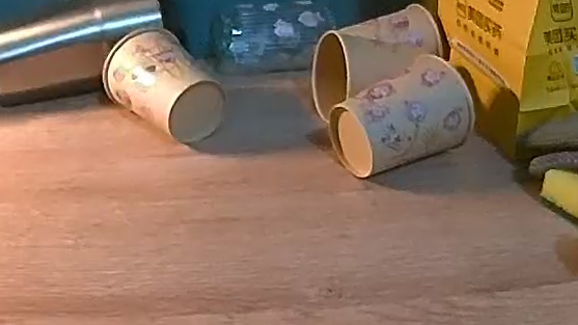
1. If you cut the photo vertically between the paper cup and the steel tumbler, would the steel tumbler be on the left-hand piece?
yes
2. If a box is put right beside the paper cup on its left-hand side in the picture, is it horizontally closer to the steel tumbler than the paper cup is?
yes
